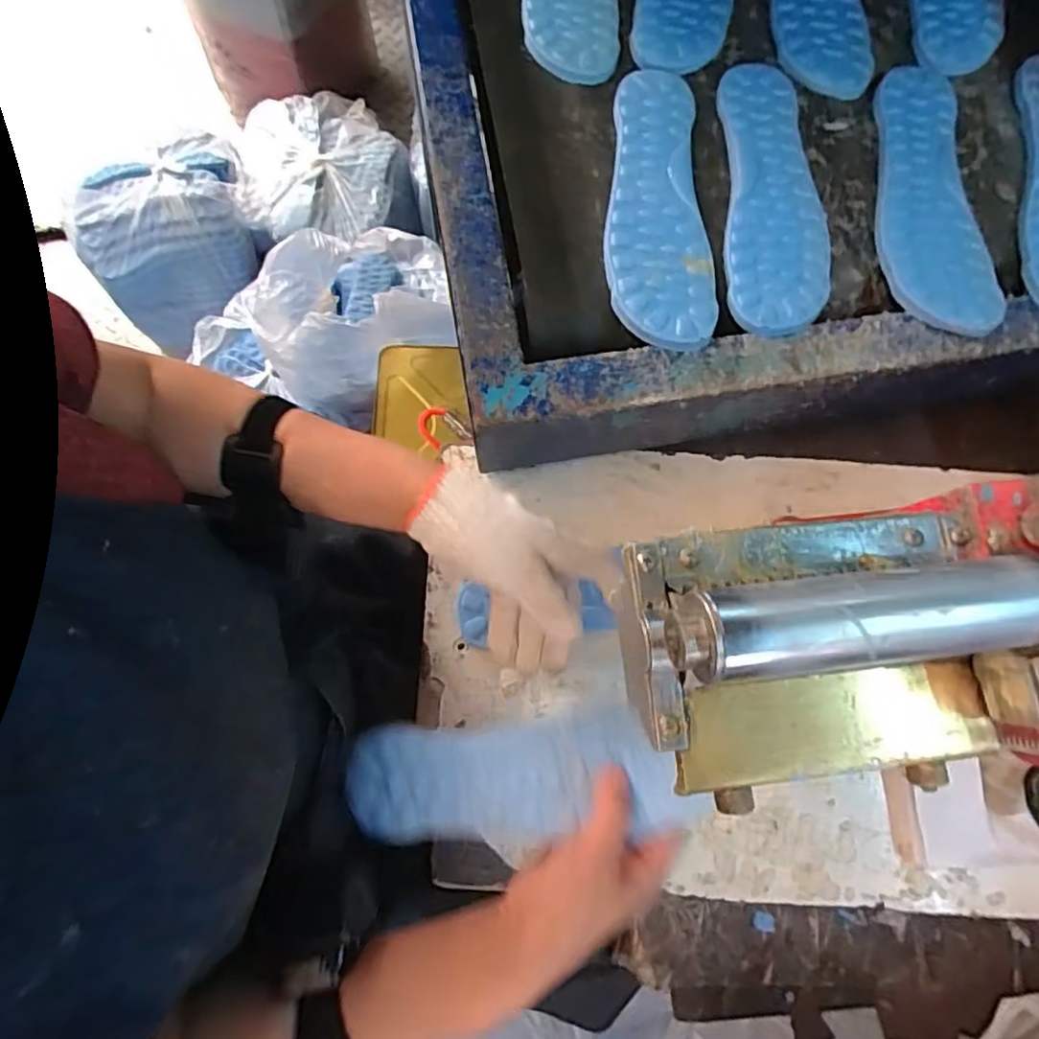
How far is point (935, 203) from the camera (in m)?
0.465
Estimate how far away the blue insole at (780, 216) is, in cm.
47.0
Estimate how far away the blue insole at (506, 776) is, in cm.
37.3
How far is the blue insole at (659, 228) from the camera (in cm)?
46.3
